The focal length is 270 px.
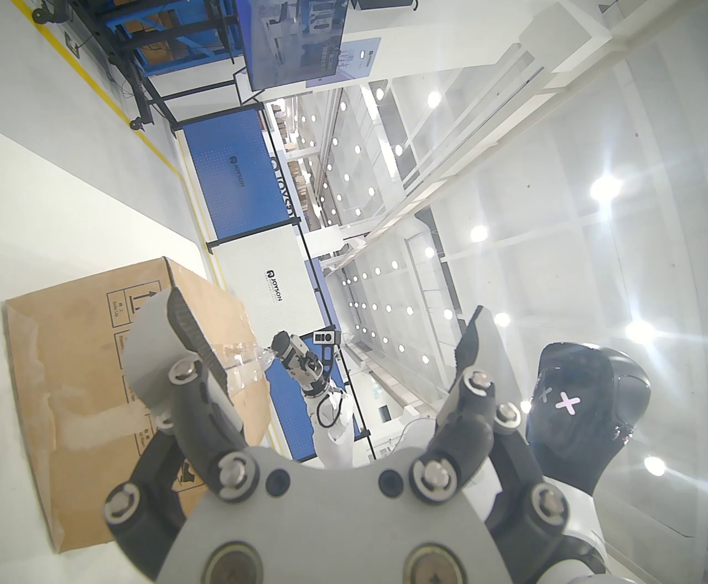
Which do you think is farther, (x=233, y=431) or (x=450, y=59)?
(x=450, y=59)

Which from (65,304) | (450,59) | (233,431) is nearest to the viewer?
(233,431)

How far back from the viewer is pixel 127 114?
1870 millimetres

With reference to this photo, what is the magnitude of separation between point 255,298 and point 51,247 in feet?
7.85

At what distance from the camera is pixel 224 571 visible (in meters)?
0.05

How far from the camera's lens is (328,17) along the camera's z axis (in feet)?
4.90

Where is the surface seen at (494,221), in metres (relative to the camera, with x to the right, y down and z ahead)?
(2.491, -1.200, 4.153)

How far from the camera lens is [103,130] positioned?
4.944 ft

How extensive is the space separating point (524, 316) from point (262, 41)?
4738 millimetres

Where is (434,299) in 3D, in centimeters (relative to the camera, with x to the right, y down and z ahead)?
(212.3, 6.5, 583.3)

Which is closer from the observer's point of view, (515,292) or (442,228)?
(515,292)

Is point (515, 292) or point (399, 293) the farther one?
point (399, 293)

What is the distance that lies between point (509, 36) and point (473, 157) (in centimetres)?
174.7

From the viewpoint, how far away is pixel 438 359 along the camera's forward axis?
6.13 meters

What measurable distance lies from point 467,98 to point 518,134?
0.98m

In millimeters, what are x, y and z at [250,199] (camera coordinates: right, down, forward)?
(-875, -963, 2600)

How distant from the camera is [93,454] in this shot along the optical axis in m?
0.21

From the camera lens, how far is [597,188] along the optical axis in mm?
2591

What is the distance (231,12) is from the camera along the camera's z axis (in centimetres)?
184.7

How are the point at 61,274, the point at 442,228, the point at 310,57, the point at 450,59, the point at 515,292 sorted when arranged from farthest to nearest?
the point at 442,228
the point at 515,292
the point at 450,59
the point at 310,57
the point at 61,274

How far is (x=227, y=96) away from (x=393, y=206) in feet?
12.38

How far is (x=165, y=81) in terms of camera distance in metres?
2.32

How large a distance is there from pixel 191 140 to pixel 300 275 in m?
1.70
